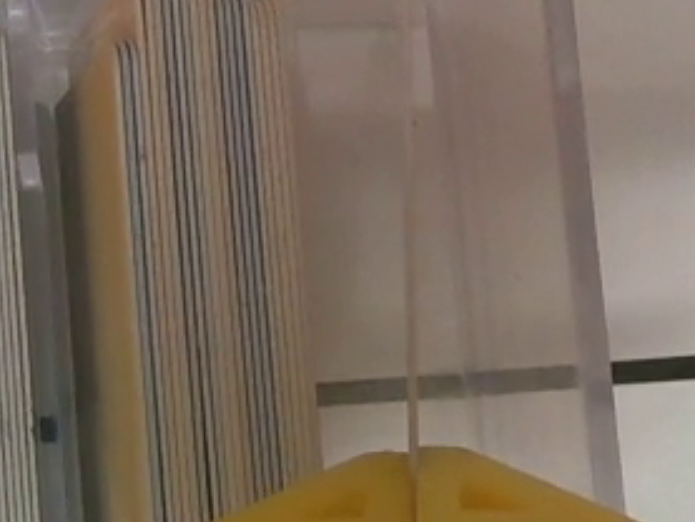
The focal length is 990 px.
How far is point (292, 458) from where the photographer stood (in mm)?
119

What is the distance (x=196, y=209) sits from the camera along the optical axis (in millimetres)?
115

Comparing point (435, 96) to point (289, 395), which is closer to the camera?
point (289, 395)

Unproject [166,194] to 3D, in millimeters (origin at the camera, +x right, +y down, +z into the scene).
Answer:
(-21, -8, 114)

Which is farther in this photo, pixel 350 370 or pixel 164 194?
pixel 350 370

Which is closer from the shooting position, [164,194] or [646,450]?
[164,194]

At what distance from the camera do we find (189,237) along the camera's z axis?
0.377ft

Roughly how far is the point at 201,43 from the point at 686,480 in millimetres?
108

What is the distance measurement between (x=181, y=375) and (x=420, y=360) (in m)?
0.06

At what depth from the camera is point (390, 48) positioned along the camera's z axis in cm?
16.6

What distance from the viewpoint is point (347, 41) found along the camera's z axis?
0.549ft

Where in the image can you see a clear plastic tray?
[570, 156]

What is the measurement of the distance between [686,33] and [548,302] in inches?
2.00

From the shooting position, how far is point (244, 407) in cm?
11.8

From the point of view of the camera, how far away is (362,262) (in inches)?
6.68

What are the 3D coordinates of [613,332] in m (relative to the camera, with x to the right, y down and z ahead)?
(0.044, 0.012, 0.166)

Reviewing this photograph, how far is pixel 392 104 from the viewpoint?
167 millimetres
